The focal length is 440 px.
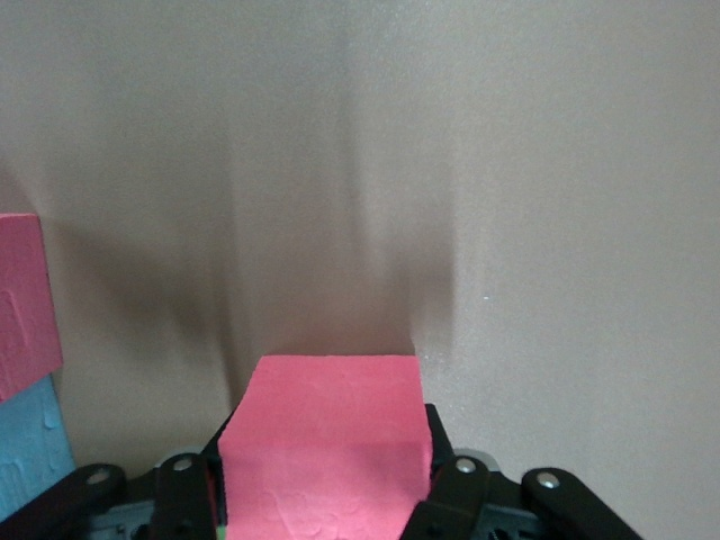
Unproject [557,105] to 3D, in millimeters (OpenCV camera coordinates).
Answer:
(69, -61, 155)

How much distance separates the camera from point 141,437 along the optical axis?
17.7cm

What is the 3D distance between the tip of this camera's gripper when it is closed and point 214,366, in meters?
0.056

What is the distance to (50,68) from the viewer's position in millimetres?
146

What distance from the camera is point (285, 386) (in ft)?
0.488

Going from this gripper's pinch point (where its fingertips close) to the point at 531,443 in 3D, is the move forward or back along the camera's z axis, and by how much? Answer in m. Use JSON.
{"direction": "forward", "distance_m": 0.020}

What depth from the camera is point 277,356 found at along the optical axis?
0.168 m

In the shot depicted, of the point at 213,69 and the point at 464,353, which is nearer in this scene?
the point at 213,69

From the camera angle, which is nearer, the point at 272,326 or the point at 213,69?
the point at 213,69

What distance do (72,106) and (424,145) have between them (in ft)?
0.404

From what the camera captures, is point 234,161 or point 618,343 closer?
point 234,161

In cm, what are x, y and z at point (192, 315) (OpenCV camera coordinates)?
(-6.5, 1.6, 16.7)

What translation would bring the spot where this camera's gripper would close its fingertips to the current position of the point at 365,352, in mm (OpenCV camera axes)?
(11, -32, 8)

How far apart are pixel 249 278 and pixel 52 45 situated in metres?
0.101

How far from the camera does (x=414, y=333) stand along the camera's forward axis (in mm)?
171

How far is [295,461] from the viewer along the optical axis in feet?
0.399

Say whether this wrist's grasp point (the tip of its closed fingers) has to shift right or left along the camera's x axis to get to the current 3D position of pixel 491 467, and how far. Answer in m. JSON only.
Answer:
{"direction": "right", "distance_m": 0.065}

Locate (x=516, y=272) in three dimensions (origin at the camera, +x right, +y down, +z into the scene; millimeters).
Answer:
(59, -1, 167)

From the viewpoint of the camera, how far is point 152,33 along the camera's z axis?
0.145m

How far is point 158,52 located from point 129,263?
0.075 meters

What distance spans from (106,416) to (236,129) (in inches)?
4.93

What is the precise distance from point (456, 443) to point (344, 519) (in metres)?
0.072

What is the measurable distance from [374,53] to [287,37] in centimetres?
3.0

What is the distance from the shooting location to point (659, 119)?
15.7cm

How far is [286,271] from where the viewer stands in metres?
0.164
